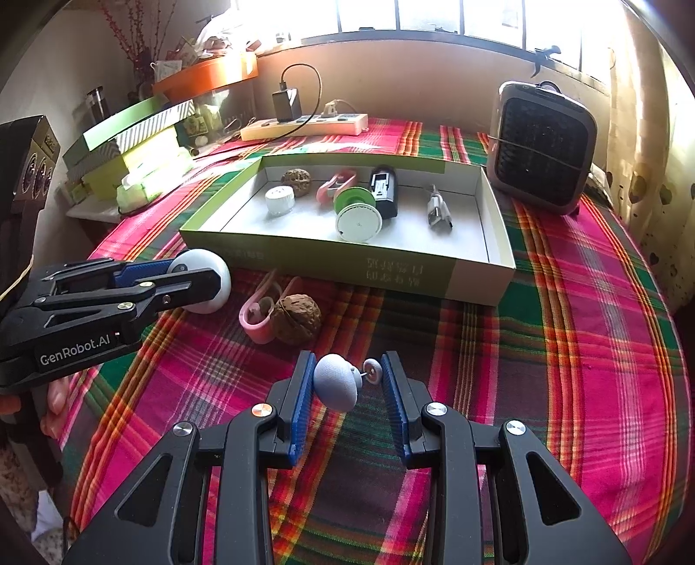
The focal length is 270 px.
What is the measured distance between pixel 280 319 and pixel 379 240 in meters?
0.108

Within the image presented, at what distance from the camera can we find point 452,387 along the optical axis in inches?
5.00

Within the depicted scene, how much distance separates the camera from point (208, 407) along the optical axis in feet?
0.419

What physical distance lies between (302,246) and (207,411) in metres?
0.114

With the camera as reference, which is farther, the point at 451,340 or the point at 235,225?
the point at 235,225

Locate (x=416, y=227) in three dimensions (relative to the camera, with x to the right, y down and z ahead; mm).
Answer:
(59, -54, 213)

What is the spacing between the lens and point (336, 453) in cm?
11.1

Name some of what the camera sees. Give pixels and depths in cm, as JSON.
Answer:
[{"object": "pin", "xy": [372, 370], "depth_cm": 11.4}, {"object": "small grey-blue mushroom-shaped knob", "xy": [335, 381], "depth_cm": 10.1}]

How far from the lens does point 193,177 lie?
0.355 m

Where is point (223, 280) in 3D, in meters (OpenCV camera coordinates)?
(-0.076, -0.007, 0.154)

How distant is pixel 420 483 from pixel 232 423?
8.8cm

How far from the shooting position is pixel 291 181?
0.795 ft

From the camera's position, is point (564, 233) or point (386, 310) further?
point (564, 233)

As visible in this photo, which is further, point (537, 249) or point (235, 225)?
point (235, 225)

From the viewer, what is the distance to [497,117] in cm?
20.0

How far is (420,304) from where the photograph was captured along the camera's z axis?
0.163 m

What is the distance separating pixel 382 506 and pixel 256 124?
2.058ft

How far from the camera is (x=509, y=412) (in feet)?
0.368
